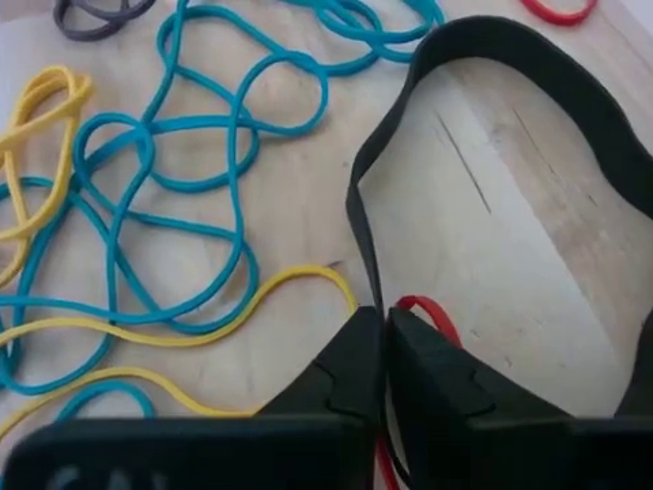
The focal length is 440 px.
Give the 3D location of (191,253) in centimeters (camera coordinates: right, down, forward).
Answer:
(-3.6, 0.2, 11.9)

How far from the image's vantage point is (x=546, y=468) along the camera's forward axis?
0.124 ft

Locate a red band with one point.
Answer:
(429,316)

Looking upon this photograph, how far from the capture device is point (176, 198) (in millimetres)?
126

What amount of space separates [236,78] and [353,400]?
11.5cm

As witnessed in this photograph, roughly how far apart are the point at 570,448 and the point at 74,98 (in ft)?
0.47

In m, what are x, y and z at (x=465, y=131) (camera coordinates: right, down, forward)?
(0.042, -0.035, 0.133)

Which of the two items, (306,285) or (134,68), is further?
(134,68)

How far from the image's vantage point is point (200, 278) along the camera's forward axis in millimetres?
117

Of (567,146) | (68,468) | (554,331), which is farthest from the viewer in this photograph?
(567,146)

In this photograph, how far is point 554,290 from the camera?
4.47 inches

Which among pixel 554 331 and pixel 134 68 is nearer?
pixel 554 331

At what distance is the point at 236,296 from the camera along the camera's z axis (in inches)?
4.51

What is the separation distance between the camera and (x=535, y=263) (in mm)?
117

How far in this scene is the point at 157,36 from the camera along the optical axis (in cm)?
14.9

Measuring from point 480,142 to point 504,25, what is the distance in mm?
37

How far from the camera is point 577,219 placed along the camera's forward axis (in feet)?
0.40

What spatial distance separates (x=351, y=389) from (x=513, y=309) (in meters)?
0.07
